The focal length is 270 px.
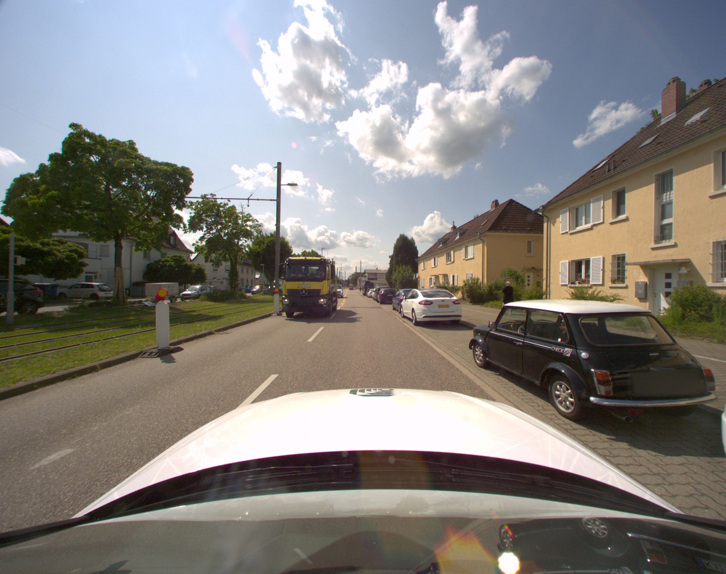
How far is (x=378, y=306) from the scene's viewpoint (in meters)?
22.0

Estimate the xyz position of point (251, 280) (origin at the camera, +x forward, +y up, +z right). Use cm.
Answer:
(7152, 123, -3060)

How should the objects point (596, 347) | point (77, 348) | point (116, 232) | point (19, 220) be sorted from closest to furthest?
point (596, 347) → point (77, 348) → point (19, 220) → point (116, 232)

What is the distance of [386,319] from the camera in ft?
43.4

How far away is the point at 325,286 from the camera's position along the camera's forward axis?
1412 centimetres

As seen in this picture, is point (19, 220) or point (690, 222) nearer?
point (690, 222)

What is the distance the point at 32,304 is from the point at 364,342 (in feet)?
53.2

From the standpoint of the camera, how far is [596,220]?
43.5ft

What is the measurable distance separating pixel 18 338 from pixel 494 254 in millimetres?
27384

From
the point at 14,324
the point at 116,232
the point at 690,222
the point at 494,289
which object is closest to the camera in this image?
the point at 690,222

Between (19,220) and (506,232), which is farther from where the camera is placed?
(506,232)

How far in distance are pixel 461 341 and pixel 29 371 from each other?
9.19 meters

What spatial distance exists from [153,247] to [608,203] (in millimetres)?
29242

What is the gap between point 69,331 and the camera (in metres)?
9.74

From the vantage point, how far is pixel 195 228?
29.8 m

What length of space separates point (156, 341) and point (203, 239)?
28110 mm

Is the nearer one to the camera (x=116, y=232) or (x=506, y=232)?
(x=116, y=232)

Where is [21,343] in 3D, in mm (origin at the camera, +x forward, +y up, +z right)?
(7677, -1615, -9803)

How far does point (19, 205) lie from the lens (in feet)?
41.7

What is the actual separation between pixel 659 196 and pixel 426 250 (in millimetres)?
36577

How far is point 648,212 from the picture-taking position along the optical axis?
10.9 metres

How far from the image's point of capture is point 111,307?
1612cm

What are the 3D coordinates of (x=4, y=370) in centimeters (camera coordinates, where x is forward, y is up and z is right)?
(518, -161, -692)
